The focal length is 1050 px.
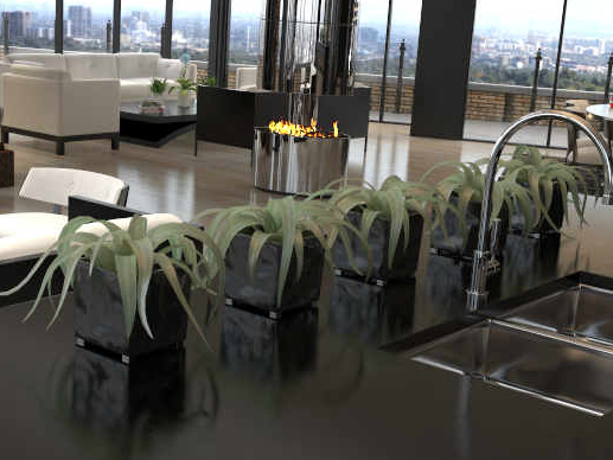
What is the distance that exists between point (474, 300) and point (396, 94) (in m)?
13.1

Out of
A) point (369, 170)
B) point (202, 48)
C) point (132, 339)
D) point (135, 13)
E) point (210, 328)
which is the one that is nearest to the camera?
point (132, 339)

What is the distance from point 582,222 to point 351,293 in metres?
1.21

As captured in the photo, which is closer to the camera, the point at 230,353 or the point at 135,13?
the point at 230,353

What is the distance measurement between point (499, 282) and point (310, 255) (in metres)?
0.55

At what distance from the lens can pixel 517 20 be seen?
13.4 m

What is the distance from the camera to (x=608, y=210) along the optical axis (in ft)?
11.2

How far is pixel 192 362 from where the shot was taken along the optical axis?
5.77ft

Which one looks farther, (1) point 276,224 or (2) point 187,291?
(1) point 276,224

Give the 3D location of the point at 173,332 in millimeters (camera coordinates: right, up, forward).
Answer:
(-232, -179, 1815)

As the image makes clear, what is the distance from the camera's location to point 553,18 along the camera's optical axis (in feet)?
43.5

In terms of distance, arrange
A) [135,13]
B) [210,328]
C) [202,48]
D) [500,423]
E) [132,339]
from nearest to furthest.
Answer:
[500,423] → [132,339] → [210,328] → [135,13] → [202,48]

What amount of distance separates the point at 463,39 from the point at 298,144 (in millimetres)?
5190

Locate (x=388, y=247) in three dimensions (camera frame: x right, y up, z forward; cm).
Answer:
(18, -4, 232)

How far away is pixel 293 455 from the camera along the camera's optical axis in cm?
142

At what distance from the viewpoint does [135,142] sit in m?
11.6

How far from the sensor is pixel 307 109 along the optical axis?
9.14 m

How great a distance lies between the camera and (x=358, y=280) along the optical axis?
236 centimetres

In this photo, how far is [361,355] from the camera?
1857 millimetres

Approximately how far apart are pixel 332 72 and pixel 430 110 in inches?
200

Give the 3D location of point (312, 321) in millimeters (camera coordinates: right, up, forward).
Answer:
(11, -178, 2029)

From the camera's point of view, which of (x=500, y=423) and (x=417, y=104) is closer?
(x=500, y=423)

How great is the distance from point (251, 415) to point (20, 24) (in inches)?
478
